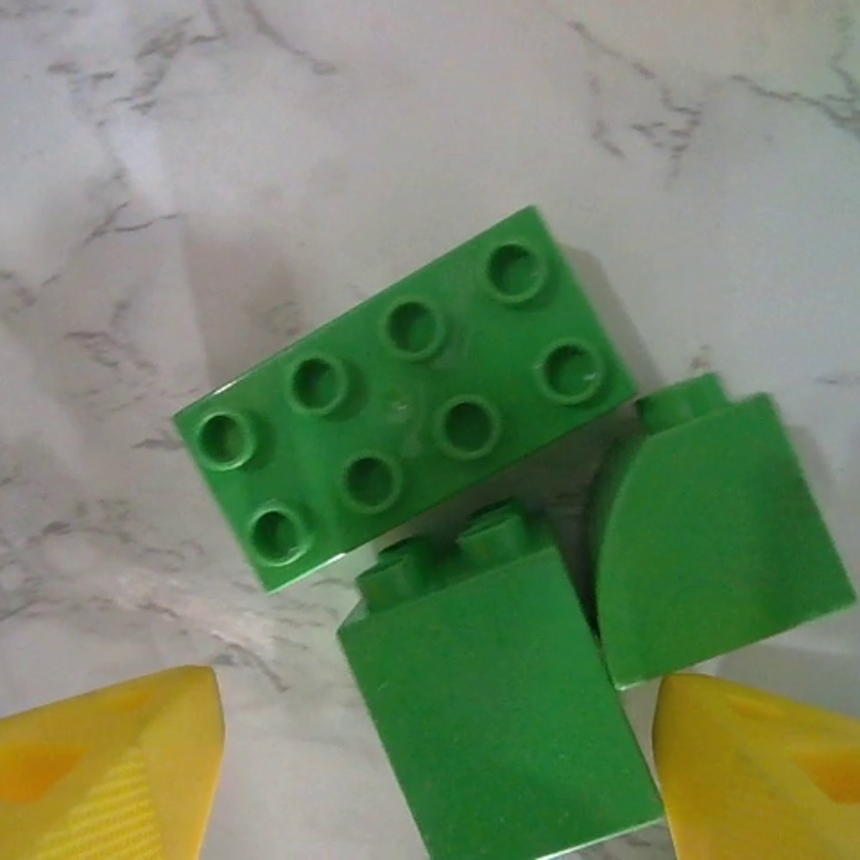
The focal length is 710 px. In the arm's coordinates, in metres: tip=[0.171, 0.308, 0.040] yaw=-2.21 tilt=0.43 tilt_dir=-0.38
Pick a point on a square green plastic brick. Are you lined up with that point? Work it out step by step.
Square green plastic brick: at (497, 708)
Where the gripper would land: (439, 707)
Gap right in the image ≈ 0.007 m
Gap up in the image ≈ 0.000 m
Image right, in the arm's axes = (cos(yaw), sin(yaw)) = (cos(-2.21), sin(-2.21)) = (-0.597, -0.803)
Image up, in the arm's axes = (-sin(yaw), cos(yaw)) = (0.803, -0.597)
Move = gap right × image right + gap up × image up = 0.007 × (-0.597, -0.803) + 0.000 × (0.803, -0.597) = (-0.004, -0.006) m
New position = tip + move = (0.171, 0.308) + (-0.004, -0.006) = (0.167, 0.302) m
Length of the move = √((-0.004)² + (-0.006)²) = 0.007 m
Lined up (within 0.02 m)? 0.007 < 0.02, so yes
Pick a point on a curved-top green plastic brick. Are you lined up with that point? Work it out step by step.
Curved-top green plastic brick: at (715, 538)
Where the gripper would land: (439, 707)
Gap right in the image ≈ 0.034 m
Gap up in the image ≈ 0.023 m
Image right, in the arm's axes = (cos(yaw), sin(yaw)) = (cos(-2.21), sin(-2.21)) = (-0.597, -0.803)
Image up, in the arm's axes = (-sin(yaw), cos(yaw)) = (0.803, -0.597)
Move = gap right × image right + gap up × image up = 0.034 × (-0.597, -0.803) + 0.023 × (0.803, -0.597) = (-0.002, -0.041) m
New position = tip + move = (0.171, 0.308) + (-0.002, -0.041) = (0.169, 0.267) m
Length of the move = √((-0.002)² + (-0.041)²) = 0.041 m
Lined up (within 0.02 m)? 0.041 ≥ 0.02, so no
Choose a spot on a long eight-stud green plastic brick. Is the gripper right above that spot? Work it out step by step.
Long eight-stud green plastic brick: at (400, 404)
Where the gripper would land: (439, 707)
Gap right in the image ≈ -0.007 m
Gap up in the image ≈ 0.040 m
Image right, in the arm's axes = (cos(yaw), sin(yaw)) = (cos(-2.21), sin(-2.21)) = (-0.597, -0.803)
Image up, in the arm's axes = (-sin(yaw), cos(yaw)) = (0.803, -0.597)
Move = gap right × image right + gap up × image up = -0.007 × (-0.597, -0.803) + 0.040 × (0.803, -0.597) = (0.036, -0.018) m
New position = tip + move = (0.171, 0.308) + (0.036, -0.018) = (0.207, 0.290) m
Length of the move = √(0.036² + (-0.018)²) = 0.040 m
Lined up (within 0.02 m)? 0.040 ≥ 0.02, so no
